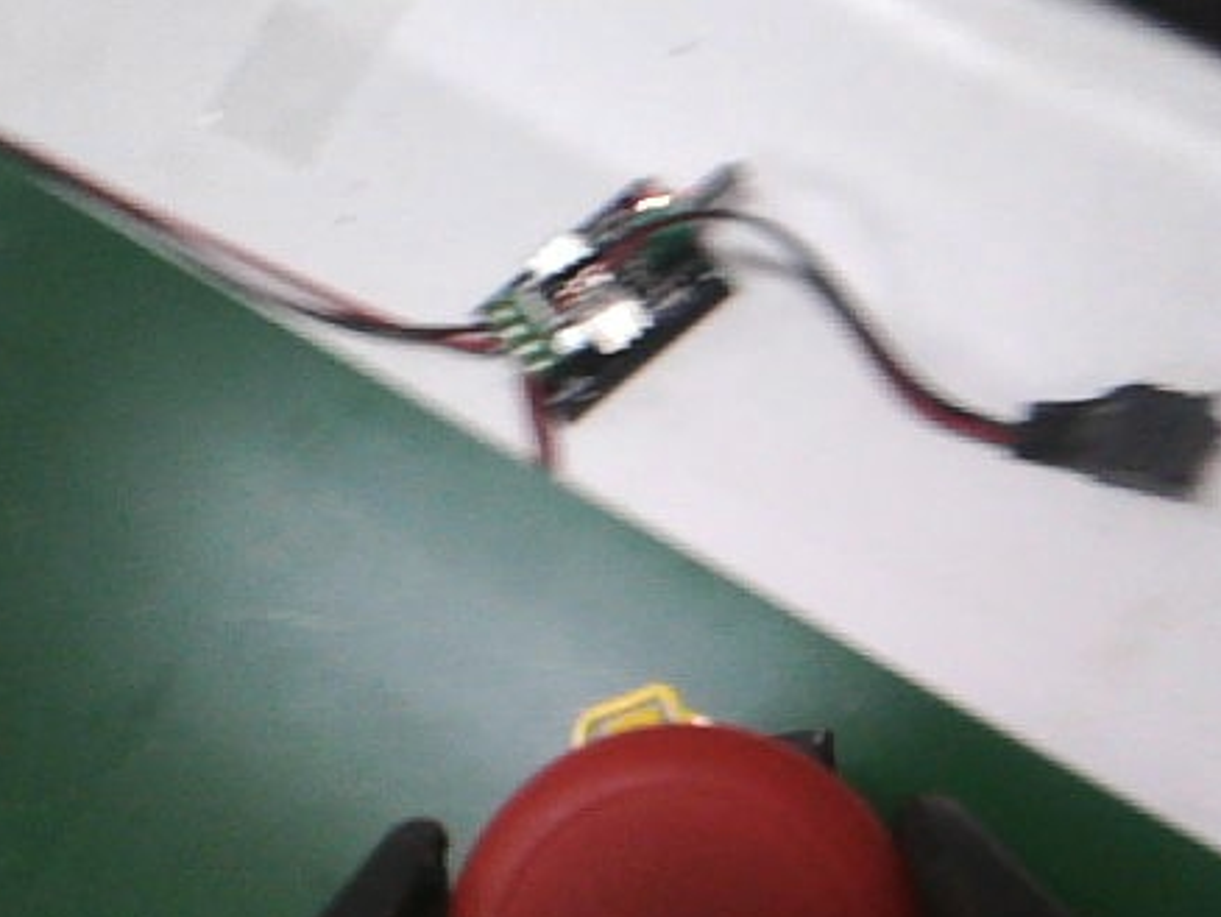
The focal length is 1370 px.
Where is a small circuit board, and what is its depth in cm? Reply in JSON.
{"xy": [597, 299], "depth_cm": 30.0}
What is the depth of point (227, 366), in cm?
24.1
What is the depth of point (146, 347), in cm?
24.3
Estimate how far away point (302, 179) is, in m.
0.324
